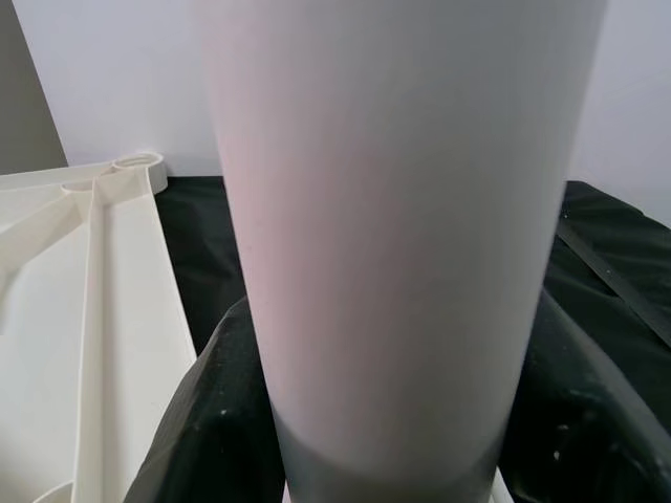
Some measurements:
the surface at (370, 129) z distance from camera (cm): 5
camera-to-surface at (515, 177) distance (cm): 5
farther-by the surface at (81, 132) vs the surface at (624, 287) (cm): 10
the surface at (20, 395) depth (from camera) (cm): 22
